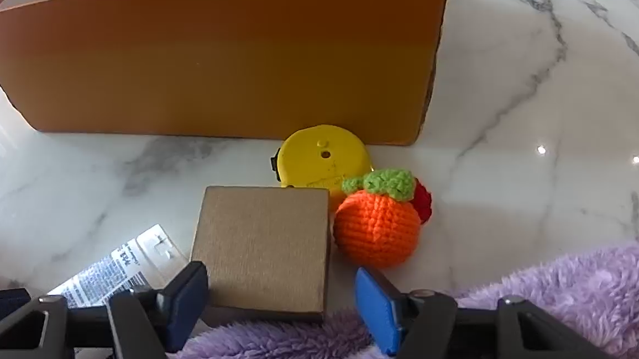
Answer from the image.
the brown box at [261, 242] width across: 5.8 centimeters
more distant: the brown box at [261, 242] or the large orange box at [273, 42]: the large orange box
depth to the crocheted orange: 18.1 centimeters
